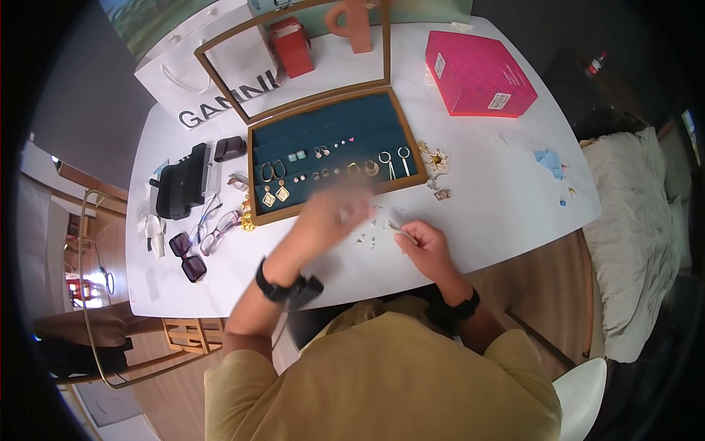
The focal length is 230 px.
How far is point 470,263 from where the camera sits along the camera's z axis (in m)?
0.408

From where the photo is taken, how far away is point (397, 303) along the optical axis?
463mm

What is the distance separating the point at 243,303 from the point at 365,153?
34.9 cm

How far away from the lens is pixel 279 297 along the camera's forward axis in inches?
11.99

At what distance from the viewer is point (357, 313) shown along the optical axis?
46.3cm

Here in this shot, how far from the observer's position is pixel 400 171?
0.428 m

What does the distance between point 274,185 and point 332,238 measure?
0.225 metres

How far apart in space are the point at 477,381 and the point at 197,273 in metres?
0.572

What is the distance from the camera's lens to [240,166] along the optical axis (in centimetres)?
47.3

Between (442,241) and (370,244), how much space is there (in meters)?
0.135

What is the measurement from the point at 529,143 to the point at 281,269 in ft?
2.050

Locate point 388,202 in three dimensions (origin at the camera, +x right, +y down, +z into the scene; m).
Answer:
(0.050, -0.041, 0.433)

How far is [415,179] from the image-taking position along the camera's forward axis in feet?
1.349

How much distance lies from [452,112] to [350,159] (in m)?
0.266

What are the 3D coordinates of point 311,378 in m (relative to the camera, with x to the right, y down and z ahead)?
(-0.064, 0.194, 0.227)

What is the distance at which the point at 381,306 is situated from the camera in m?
0.457

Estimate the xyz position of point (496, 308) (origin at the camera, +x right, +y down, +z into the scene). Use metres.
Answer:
(0.750, 0.479, 1.036)

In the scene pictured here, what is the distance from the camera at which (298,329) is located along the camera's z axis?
568mm
